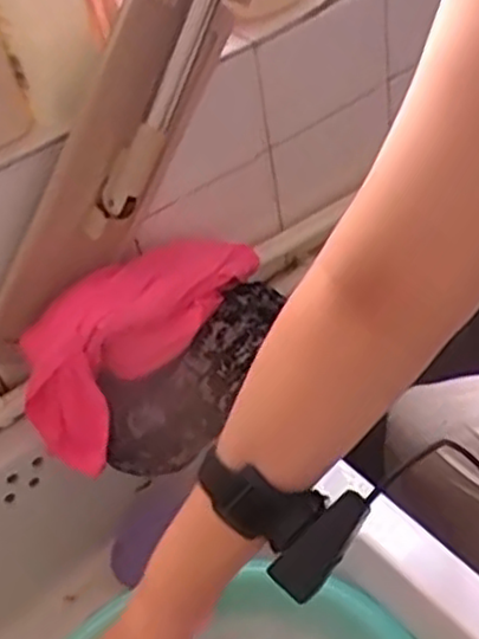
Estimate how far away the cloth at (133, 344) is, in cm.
65.5
